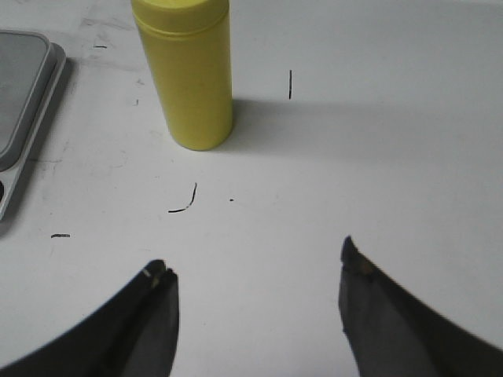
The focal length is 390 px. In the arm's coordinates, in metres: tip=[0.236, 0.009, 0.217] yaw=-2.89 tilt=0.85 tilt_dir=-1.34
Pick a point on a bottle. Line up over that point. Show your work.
Bottle: pixel (184, 33)
Where the gripper would land: (253, 346)
Error right in the image ≈ -0.042 m
Error up in the image ≈ 0.167 m
Image right, in the arm's axes = (cos(yaw), sin(yaw)) = (cos(-2.89), sin(-2.89)) = (-0.969, -0.249)
Image up, in the arm's axes = (-sin(yaw), cos(yaw)) = (0.249, -0.969)
Move = error right × image right + error up × image up = -0.042 × (-0.969, -0.249) + 0.167 × (0.249, -0.969) = (0.082, -0.151) m
Target = tip + move = (0.236, 0.009) + (0.082, -0.151) = (0.318, -0.142) m
Distance to move = √(0.082² + (-0.151)²) = 0.172 m
Lined up already (within 0.02 m)? 0.172 ≥ 0.02, so no
